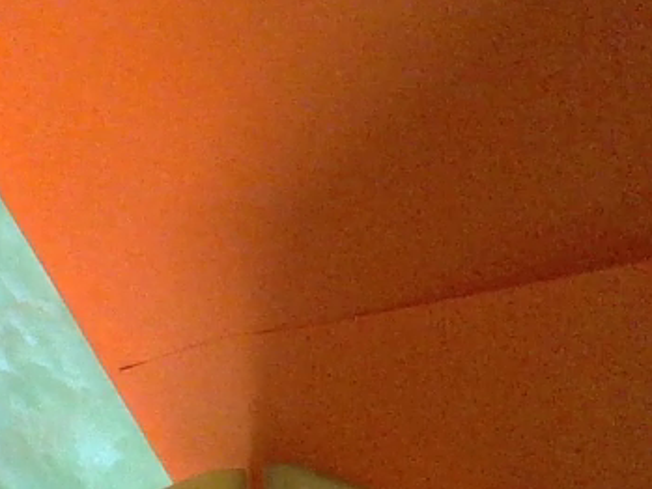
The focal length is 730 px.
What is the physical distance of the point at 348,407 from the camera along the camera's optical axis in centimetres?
8.2

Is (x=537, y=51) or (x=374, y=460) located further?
(x=374, y=460)

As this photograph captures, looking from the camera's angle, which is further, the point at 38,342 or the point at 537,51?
the point at 38,342

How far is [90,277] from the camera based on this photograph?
102 millimetres

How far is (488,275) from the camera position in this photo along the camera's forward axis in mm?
66

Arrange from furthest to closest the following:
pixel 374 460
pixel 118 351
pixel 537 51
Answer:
pixel 118 351 > pixel 374 460 > pixel 537 51

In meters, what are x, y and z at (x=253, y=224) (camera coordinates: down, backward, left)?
(-0.002, -0.080, 0.008)

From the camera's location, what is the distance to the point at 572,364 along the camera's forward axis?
6.5cm

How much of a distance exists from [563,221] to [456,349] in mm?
17

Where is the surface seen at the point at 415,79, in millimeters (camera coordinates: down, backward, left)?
(-14, -63, -7)

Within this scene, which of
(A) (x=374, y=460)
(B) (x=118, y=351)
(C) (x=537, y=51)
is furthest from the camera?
(B) (x=118, y=351)

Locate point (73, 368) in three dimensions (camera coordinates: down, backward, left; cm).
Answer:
(2.1, -11.8, 4.2)

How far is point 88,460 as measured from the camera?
0.417 feet

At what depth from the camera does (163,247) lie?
0.296ft

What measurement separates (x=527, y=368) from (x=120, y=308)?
5.7 centimetres

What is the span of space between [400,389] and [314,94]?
0.031 m

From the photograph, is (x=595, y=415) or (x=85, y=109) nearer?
(x=595, y=415)

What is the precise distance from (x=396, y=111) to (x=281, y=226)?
0.065 feet

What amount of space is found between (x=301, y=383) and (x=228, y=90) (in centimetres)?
3.4

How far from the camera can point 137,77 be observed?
81 millimetres

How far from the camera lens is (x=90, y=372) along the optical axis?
0.376ft

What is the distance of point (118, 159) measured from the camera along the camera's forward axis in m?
0.088
